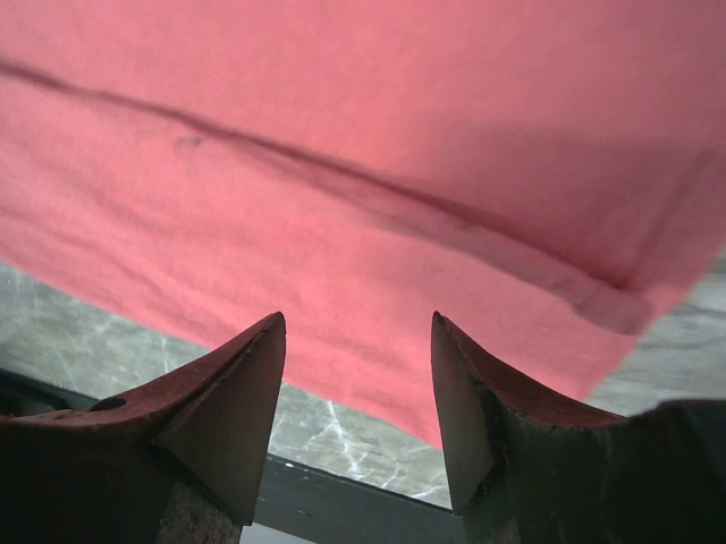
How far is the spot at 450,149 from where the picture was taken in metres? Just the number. 0.158
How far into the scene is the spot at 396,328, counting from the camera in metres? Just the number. 0.217
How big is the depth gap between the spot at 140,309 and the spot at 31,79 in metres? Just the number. 0.070
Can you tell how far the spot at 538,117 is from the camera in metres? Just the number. 0.144
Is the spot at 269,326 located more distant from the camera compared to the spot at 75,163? Nope
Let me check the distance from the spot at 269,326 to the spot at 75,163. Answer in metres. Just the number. 0.157
